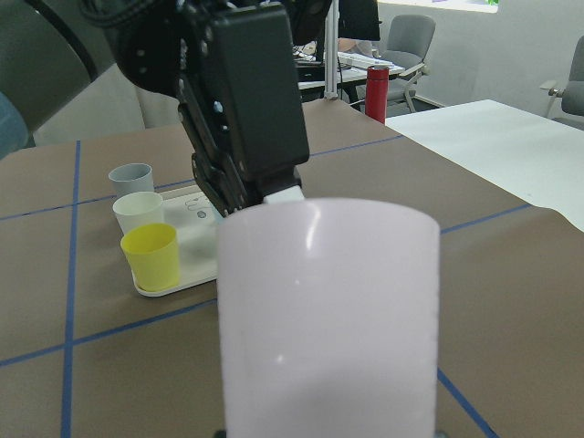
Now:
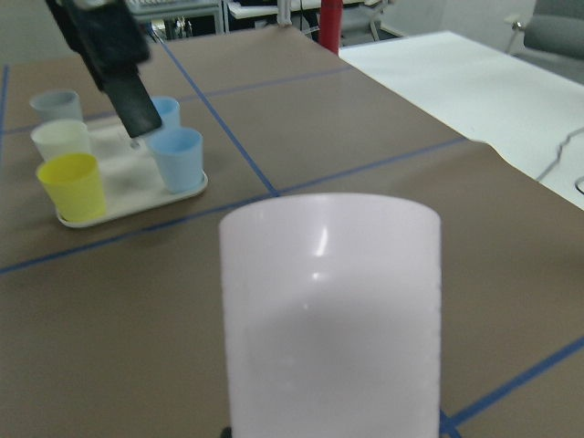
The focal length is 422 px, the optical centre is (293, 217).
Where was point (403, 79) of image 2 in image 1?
[451, 146]
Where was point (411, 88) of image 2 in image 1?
[460, 155]
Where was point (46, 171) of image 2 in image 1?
[128, 241]
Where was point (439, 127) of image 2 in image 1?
[500, 193]
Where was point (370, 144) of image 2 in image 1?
[432, 211]
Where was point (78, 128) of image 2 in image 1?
[156, 199]
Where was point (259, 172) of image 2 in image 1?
hidden
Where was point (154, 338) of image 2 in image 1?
hidden
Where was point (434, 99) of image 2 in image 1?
[485, 164]
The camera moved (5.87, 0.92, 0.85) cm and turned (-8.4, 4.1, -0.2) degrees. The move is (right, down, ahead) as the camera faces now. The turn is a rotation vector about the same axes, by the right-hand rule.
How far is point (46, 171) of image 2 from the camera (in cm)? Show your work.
In image 1: (128, 241)
Lens distortion: small
With the camera's turn undone = (128, 241) rotated by (8.4, -4.1, 0.2) degrees = (92, 178)
Parallax in x = 92 - 46 = 46 px
Pixels from centre = 92 - 293 = -201 px
Depth = (focal length × move right - pixels from centre × move ahead) / parallax = (422 × 5.87 - (-201) × 0.85) / 46 = (2477.14 - (-170.85)) / 46 = 2647.99 / 46 = 57.6 cm
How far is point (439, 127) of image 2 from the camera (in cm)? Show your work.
In image 1: (500, 193)
Lens distortion: small
With the camera's turn undone = (500, 193) rotated by (8.4, -4.1, 0.2) degrees = (467, 132)
Parallax in x = 467 - 439 = 28 px
Pixels from centre = 467 - 293 = 174 px
Depth = (focal length × move right - pixels from centre × move ahead) / parallax = (422 × 5.87 - 174 × 0.85) / 28 = (2477.14 - 147.9) / 28 = 2329.24 / 28 = 83.2 cm
